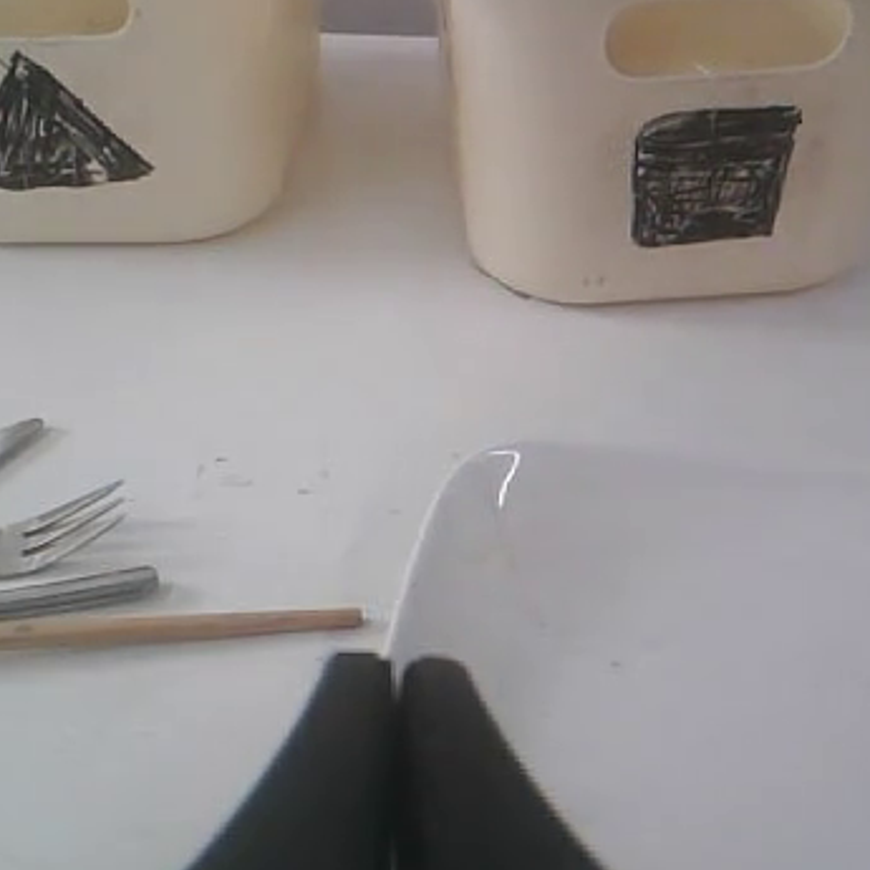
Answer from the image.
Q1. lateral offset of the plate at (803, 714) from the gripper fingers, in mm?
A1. 109 mm right

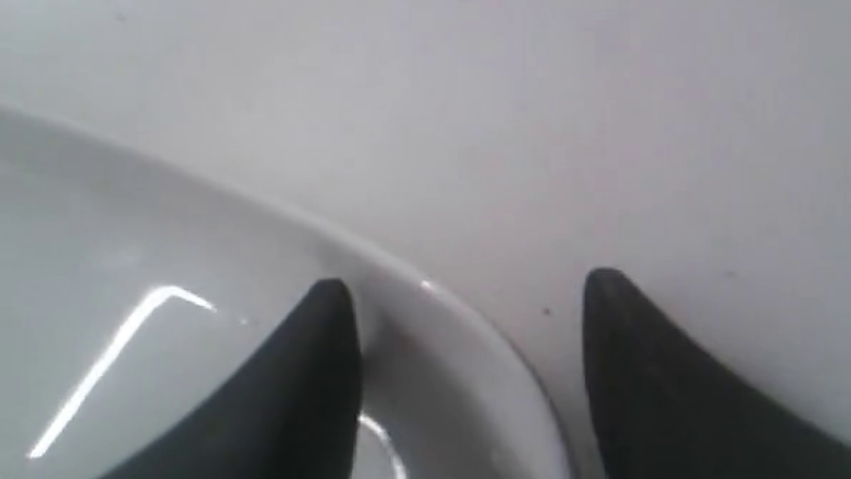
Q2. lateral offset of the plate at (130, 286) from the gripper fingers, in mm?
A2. 64 mm left

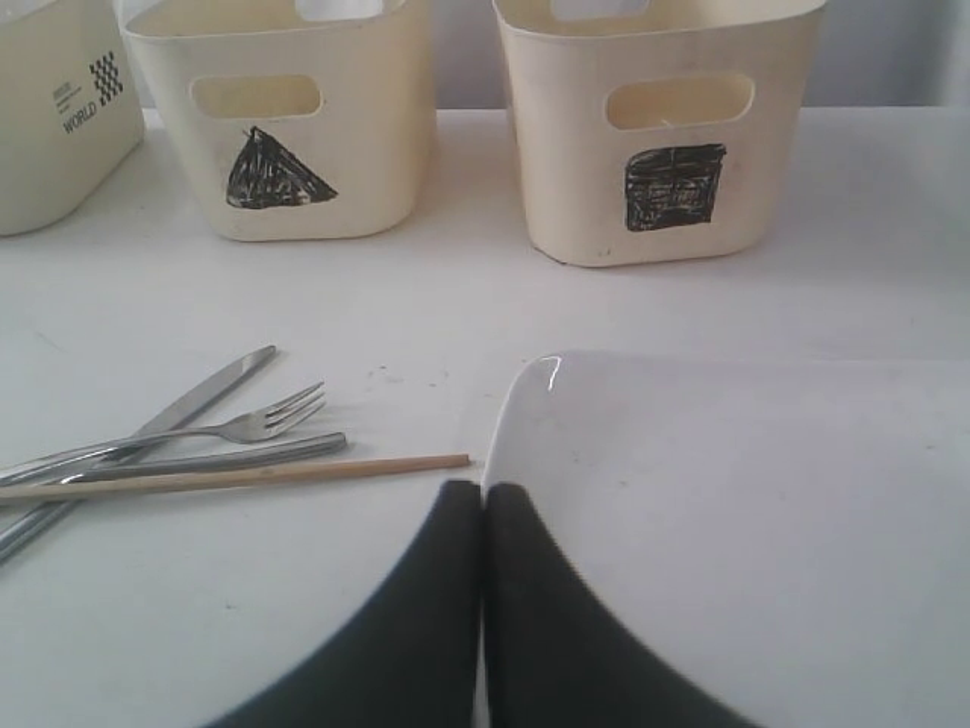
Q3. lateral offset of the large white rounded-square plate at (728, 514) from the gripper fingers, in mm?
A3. 108 mm right

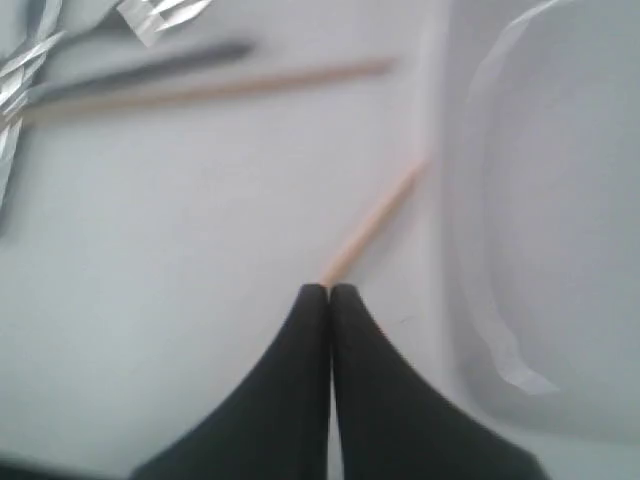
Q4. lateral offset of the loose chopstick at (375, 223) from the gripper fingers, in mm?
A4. 31 mm right

